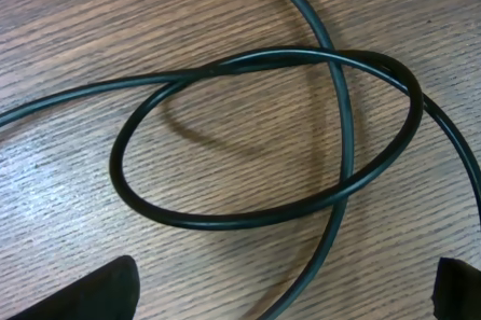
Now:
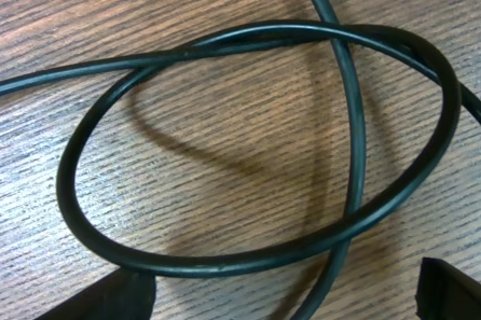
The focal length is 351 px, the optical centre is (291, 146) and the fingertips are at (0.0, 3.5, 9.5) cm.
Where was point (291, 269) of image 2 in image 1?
[292, 247]
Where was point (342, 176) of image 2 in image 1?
[334, 171]
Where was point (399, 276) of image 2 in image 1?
[379, 254]
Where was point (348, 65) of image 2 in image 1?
[341, 82]
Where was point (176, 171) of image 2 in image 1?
[199, 166]
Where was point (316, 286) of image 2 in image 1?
[312, 260]
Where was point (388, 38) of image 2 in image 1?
[372, 61]
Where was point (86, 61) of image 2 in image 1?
[128, 76]
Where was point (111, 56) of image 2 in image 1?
[149, 72]
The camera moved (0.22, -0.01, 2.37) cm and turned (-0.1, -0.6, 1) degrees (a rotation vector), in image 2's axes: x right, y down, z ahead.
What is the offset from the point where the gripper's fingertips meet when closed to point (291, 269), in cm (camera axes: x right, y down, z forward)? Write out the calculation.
Same point in image 1: (292, 247)
Lens distortion: small
With the camera's turn undone = (292, 247) rotated by (0.1, 0.6, -1) degrees = (297, 246)
Shift in y = 246 - 269 = -23 px
Pixels from centre = 246 - 146 = 100 px
Depth = (focal length * move down - pixels from centre * move ahead) / shift = (351 * (-0.01) - 100 * 2.37) / (-23) = (-3.51 - 237) / (-23) = -240.51 / (-23) = 10.5 cm
Right of the camera = (x - centre x) * depth / focal length = (291 - 291) * 10.5 / 351 = 0.0 cm
Down from the camera = (y - centre y) * depth / focal length = (269 - 146) * 10.5 / 351 = 3.7 cm
From the fingertips = (right, down, depth) - fingertips = (0.0, 3.7, 10.5) - (0.0, 3.5, 9.5) = (0.0, 0.2, 1.0) cm
Between the fingers? maybe
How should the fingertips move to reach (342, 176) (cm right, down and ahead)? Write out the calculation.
Same point in image 1: (334, 171)
Lens distortion: small
With the camera's turn undone = (334, 171) rotated by (0.1, 0.6, -1) degrees = (338, 170)
Shift in y = 170 - 176 = -6 px, too small to triangulate
Depth ~ 10.4 cm
Right of the camera = (x - centre x) * depth / focal length = (342 - 291) * 10.4 / 351 = 1.5 cm
Down from the camera = (y - centre y) * depth / focal length = (176 - 146) * 10.4 / 351 = 0.9 cm
From the fingertips = (right, down, depth) - fingertips = (1.5, 0.9, 10.4) - (0.0, 3.5, 9.5) = (1.5, -2.6, 0.9) cm
Between the fingers? no
